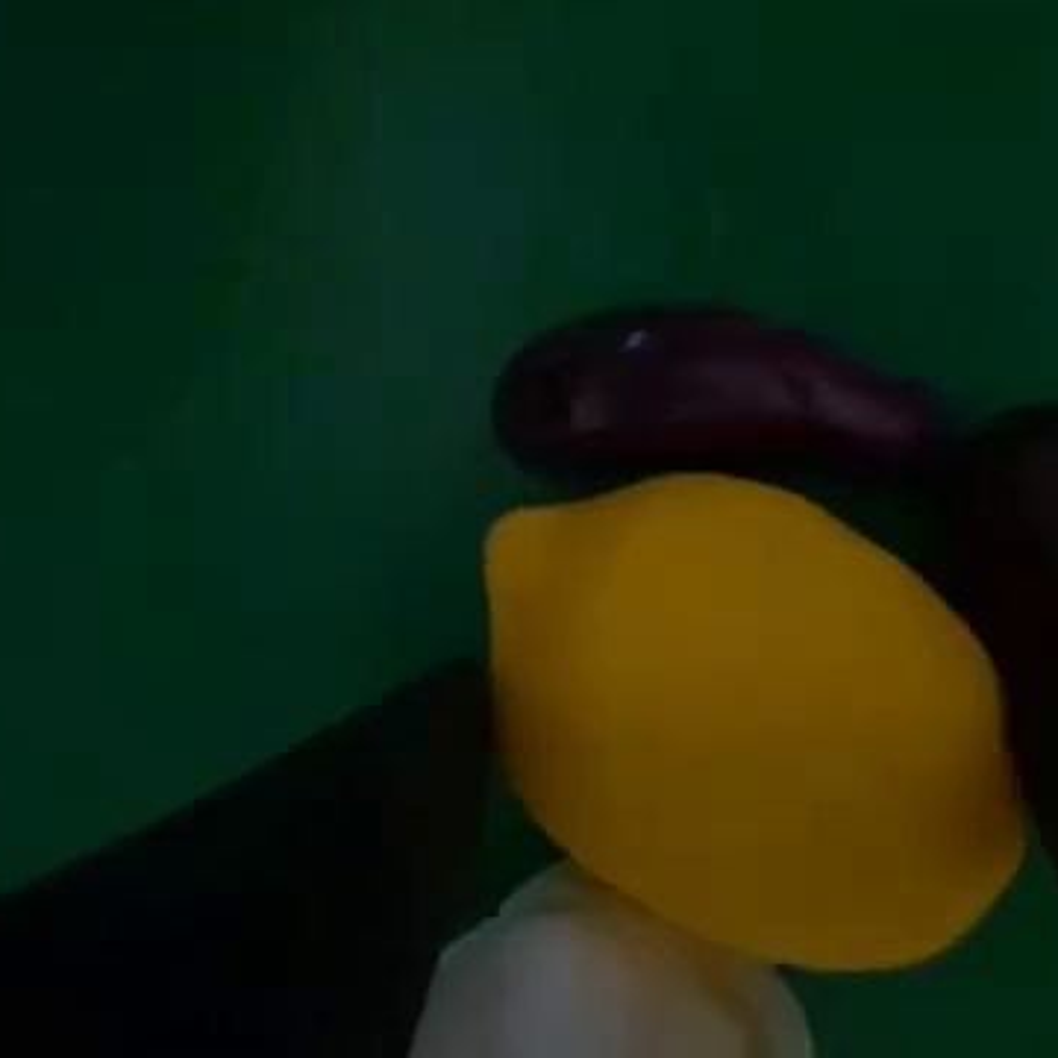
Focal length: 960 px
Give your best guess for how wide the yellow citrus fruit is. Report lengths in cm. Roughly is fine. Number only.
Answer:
5
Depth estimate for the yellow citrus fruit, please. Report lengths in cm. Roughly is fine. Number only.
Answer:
9
